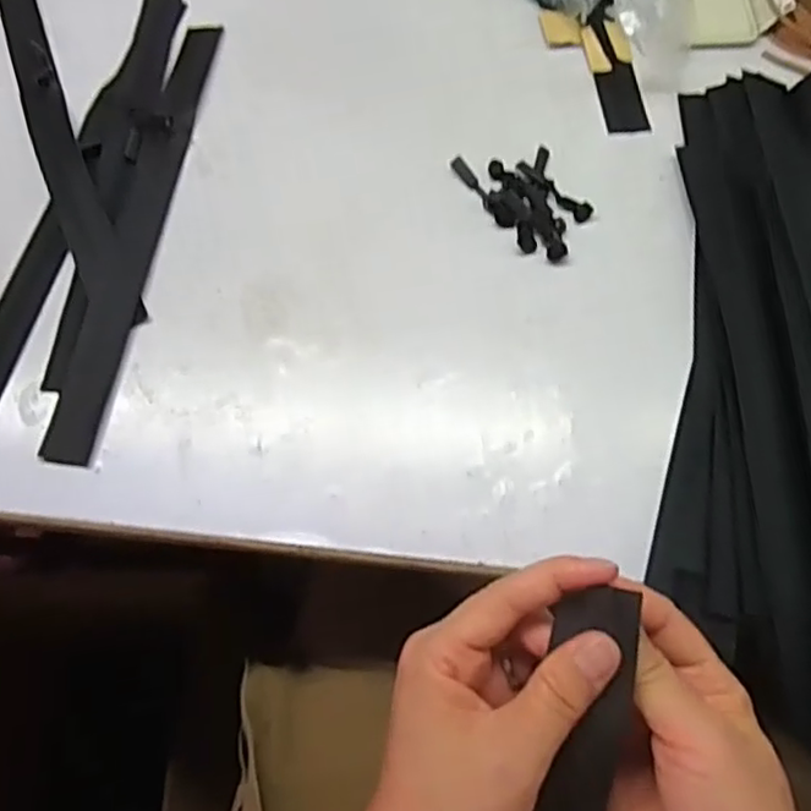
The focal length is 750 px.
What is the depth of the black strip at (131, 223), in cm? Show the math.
Opposite edges: (200, 27), (66, 465)
Physical span ≈ 31.3 cm
Apparent span = √((200 - 66)² + (465 - 27)²) = 458 px
Depth = focal length × physical span / apparent span = 750 × 31.3 / 458 = 51.3 cm
